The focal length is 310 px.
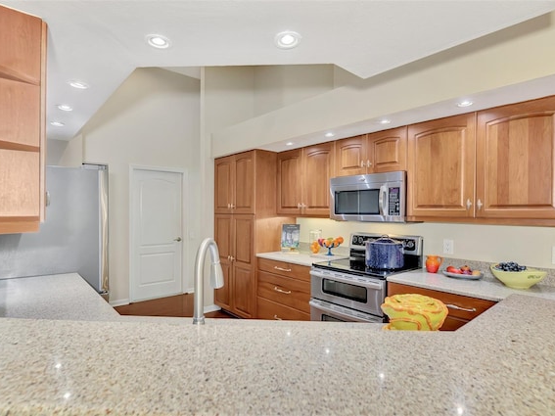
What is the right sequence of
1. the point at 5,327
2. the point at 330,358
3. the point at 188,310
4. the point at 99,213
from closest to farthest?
the point at 330,358, the point at 5,327, the point at 99,213, the point at 188,310

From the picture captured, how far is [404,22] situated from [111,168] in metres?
4.25

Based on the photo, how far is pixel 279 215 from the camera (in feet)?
12.7

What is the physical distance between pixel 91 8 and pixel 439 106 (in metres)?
2.10

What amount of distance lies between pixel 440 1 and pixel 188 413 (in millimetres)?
1735

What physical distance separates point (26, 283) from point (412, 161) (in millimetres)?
3052

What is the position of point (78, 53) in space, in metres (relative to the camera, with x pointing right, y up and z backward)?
(-1.14, 0.89, -1.78)

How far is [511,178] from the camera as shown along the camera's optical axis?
2.05m

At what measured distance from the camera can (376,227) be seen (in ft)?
10.4

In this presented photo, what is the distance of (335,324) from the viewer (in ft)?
4.42

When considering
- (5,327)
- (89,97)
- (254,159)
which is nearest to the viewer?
(5,327)

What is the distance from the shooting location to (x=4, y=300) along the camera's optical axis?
1.81 m

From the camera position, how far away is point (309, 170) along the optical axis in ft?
11.3

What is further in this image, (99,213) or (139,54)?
(99,213)

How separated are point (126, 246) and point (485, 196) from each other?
4484mm

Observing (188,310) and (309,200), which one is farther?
(188,310)

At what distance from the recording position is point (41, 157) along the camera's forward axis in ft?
4.82

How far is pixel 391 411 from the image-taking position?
1.67 feet

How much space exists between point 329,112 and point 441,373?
247 cm

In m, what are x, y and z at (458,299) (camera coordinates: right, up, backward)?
(1.18, -0.59, -2.04)

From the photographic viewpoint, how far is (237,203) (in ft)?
12.9

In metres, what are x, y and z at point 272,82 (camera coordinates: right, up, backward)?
(-0.07, 1.78, -4.43)
